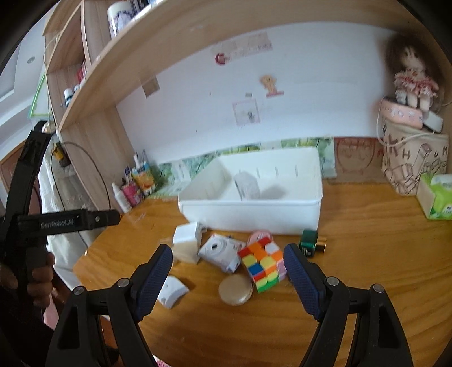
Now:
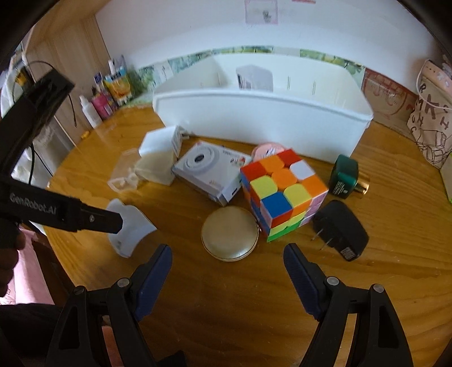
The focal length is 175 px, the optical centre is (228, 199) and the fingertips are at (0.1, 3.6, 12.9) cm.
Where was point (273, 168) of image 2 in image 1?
[254, 249]
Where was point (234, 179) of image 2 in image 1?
[236, 257]
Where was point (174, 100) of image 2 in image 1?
[193, 206]
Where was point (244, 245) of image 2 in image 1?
[244, 296]
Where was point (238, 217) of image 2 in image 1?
[240, 280]
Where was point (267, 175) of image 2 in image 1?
[251, 253]
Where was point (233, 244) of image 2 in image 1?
[238, 295]
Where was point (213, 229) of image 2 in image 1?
[225, 288]
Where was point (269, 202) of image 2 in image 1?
[252, 269]
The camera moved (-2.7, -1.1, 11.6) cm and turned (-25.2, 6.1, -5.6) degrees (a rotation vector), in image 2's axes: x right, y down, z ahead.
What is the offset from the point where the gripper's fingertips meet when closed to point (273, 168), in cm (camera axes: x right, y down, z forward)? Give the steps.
Match in image 1: (254, 249)
Lens distortion: small
With the camera's turn undone = (254, 249) rotated by (25.2, -6.1, 5.6) degrees = (233, 172)
Disparity in x = 233 - 273 = -40 px
Pixels from centre = 233 - 228 = 5 px
Depth = (focal length * move right - pixels from centre * move ahead) / disparity = (175 * (-2.7) - 5 * 11.6) / (-40) = (-472.5 - 58) / (-40) = -530.5 / (-40) = 13.3 cm
Right of the camera: about 3.5 cm
Down from the camera: about -2.5 cm
From the fingertips = (right, down, depth) - fingertips = (3.5, -2.5, 13.3) - (0.1, 3.6, 12.9) = (3.4, -6.1, 0.4) cm
Between the fingers? no
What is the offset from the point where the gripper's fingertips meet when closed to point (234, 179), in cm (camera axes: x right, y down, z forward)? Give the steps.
Match in image 1: (236, 257)
Lens distortion: small
With the camera's turn undone = (236, 257) rotated by (25.2, -6.1, 5.6) degrees = (215, 178)
Disparity in x = 215 - 234 = -19 px
Pixels from centre = 215 - 228 = -13 px
Depth = (focal length * move right - pixels from centre * move ahead) / disparity = (175 * (-2.7) - (-13) * 11.6) / (-19) = (-472.5 - (-150.8)) / (-19) = -321.7 / (-19) = 16.9 cm
Right of the camera = (x - centre x) * depth / focal length = (234 - 228) * 16.9 / 175 = 0.6 cm
Down from the camera = (y - centre y) * depth / focal length = (179 - 199) * 16.9 / 175 = -1.9 cm
From the fingertips = (right, down, depth) - fingertips = (0.6, -1.9, 16.9) - (0.1, 3.6, 12.9) = (0.5, -5.5, 4.0) cm
Between the fingers? no
